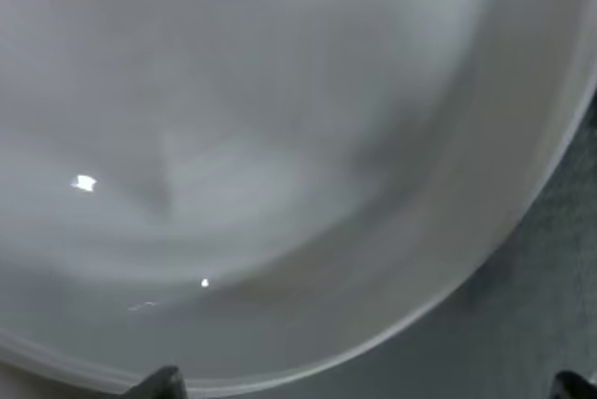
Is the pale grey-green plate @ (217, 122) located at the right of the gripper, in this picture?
nope

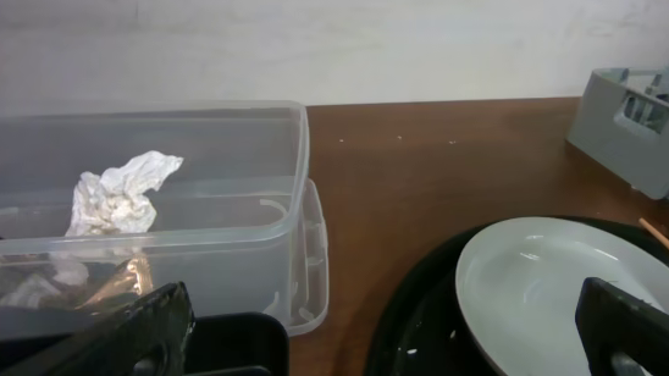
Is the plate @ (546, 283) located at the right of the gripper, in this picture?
yep

